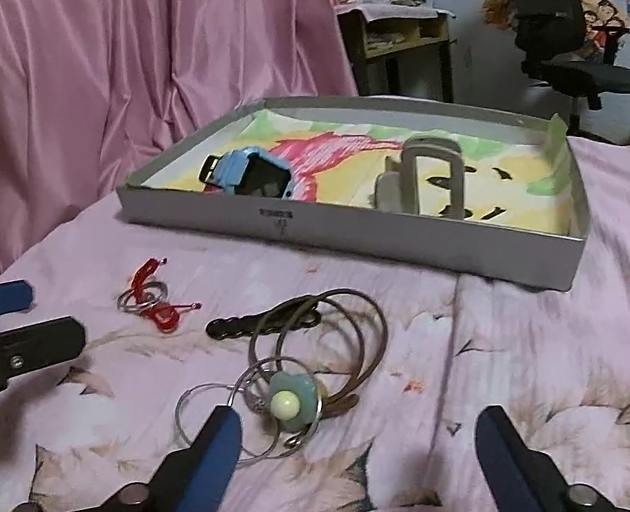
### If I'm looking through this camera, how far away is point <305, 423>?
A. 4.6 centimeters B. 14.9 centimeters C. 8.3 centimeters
B

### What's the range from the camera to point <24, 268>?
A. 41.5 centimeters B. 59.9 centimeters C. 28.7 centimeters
C

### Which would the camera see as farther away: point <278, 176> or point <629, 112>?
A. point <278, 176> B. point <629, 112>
B

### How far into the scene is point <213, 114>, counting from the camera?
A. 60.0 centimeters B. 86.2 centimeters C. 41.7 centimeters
B

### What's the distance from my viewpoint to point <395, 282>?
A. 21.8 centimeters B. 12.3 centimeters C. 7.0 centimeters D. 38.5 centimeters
A

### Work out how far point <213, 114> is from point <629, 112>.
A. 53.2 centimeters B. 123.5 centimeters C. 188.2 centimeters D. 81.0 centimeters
C

